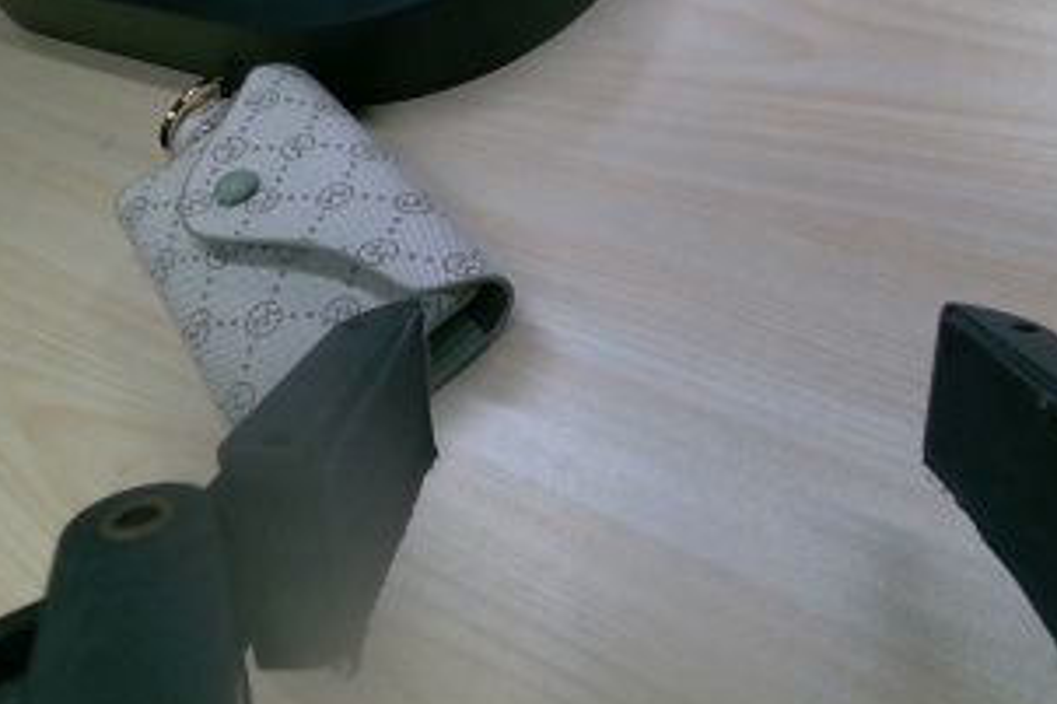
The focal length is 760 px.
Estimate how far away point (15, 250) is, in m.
0.226
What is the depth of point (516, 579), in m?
0.145
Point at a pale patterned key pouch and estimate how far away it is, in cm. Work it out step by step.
Position in the image: (288, 236)
Edges: (196, 355), (402, 175)
Apparent size = √((402 − 196)² + (355 − 175)²) = 274 px
Physical size ≈ 6.0 cm
Depth = focal length × physical size ÷ apparent size = 760 × 6.0 ÷ 274 = 16.6 cm
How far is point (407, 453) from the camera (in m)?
0.090
